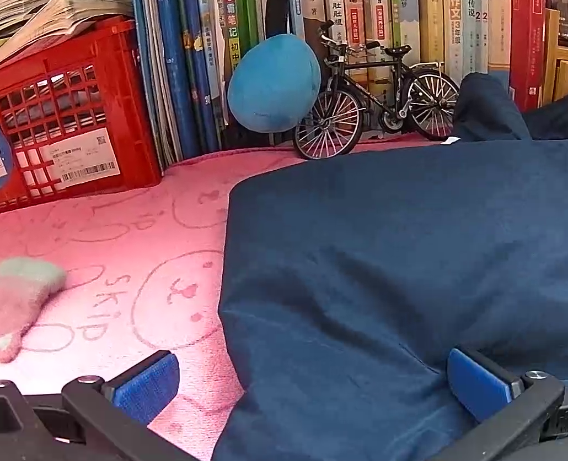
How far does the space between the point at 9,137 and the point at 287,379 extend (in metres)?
0.323

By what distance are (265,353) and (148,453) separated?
75 millimetres

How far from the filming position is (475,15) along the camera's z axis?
318mm

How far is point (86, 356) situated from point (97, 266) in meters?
0.075

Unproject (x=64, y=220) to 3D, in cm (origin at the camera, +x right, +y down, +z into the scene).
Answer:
(-17.2, -1.0, 29.1)

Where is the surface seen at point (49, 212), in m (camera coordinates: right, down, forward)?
(-0.196, -0.018, 0.305)

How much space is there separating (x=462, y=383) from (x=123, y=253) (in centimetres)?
20.5

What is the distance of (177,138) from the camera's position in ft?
1.089

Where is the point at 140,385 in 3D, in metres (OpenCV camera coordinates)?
(-0.042, 0.044, 0.107)

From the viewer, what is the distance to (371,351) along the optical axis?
0.460ft

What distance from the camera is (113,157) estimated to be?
0.314 metres

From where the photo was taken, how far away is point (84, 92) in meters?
0.286

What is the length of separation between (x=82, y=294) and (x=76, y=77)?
0.575 ft

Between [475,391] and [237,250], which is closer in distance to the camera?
[475,391]

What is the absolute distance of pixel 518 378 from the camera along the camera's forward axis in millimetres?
92

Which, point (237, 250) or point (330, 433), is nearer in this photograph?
point (330, 433)

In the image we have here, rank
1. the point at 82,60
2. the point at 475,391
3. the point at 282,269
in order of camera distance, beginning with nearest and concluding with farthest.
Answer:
the point at 475,391 < the point at 282,269 < the point at 82,60

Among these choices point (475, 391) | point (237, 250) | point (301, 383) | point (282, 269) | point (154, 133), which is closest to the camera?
point (475, 391)

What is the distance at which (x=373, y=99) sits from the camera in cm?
32.1

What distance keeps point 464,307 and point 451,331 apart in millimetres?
10

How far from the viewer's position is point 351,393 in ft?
0.411

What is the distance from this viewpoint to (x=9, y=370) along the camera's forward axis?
16.8cm
